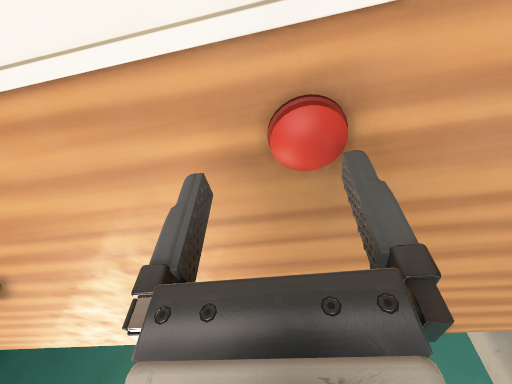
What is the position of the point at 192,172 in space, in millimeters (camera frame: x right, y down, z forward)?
(-44, -14, 175)

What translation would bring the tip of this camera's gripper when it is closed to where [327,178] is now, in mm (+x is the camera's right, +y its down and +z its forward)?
(42, -1, 46)

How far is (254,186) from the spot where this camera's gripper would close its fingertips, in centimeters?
5.4

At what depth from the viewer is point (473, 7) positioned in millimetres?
107

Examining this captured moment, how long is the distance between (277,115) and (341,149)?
4.2 centimetres

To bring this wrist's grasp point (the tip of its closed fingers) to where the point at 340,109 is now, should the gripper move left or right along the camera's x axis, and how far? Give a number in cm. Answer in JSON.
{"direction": "right", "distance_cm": 3.7}

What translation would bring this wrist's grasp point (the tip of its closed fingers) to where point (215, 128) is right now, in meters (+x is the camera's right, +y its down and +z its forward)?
(-0.033, -0.029, 0.021)

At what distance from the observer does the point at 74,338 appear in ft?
1.50

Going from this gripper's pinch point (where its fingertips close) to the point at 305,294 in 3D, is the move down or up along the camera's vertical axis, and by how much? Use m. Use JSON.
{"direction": "down", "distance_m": 0.035}

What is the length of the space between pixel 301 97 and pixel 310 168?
0.04 metres

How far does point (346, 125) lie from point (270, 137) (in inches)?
1.64

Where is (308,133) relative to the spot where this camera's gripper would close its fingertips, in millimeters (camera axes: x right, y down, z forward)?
(19, -22, 2)

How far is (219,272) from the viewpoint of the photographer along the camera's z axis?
0.27m

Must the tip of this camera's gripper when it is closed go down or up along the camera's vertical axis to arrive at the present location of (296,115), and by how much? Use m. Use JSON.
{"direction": "up", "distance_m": 0.031}

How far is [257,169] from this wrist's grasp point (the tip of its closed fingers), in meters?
0.04

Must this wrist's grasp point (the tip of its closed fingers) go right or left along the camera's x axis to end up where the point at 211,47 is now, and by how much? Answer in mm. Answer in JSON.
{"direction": "left", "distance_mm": 30}

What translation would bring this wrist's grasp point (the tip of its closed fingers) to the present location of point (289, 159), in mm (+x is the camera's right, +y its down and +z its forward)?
(11, -10, 16)

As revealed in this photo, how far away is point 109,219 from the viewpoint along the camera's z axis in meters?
0.21

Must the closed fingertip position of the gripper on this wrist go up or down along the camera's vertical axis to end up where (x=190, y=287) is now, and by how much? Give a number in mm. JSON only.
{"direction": "down", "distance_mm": 36}

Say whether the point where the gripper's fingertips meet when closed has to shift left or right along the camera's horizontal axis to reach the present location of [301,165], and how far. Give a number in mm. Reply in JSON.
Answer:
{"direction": "right", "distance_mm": 18}
